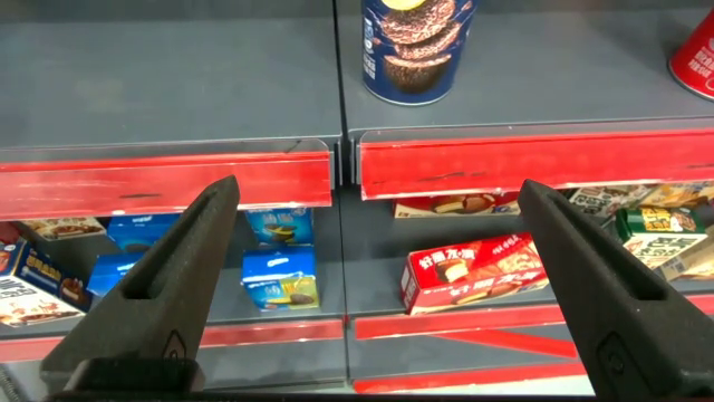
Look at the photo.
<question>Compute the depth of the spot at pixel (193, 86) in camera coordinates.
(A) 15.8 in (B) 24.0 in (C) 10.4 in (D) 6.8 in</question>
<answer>(C) 10.4 in</answer>
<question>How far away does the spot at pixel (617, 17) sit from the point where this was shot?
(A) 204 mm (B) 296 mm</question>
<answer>(B) 296 mm</answer>
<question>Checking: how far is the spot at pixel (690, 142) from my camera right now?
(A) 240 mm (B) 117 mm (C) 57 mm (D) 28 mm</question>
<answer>(A) 240 mm</answer>
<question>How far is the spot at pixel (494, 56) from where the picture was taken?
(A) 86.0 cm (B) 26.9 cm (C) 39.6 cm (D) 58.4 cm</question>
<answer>(B) 26.9 cm</answer>
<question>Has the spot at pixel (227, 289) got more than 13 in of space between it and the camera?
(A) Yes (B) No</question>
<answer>(A) Yes</answer>
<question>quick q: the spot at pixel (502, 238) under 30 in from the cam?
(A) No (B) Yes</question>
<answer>(B) Yes</answer>
